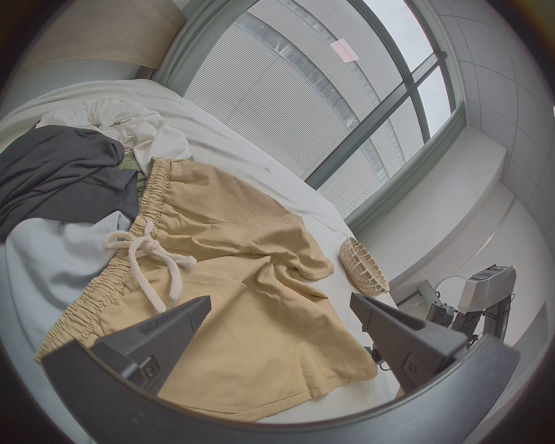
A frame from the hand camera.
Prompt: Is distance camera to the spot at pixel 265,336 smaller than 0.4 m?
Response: yes

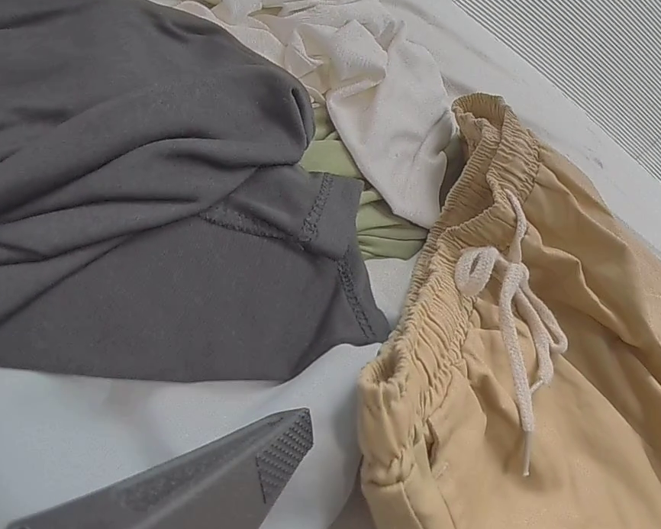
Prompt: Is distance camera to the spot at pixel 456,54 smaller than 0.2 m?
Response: no

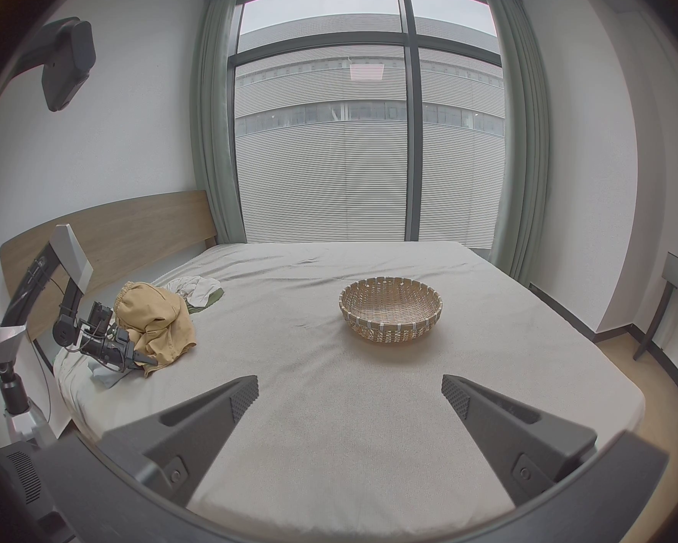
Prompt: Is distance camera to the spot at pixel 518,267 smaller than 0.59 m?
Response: no

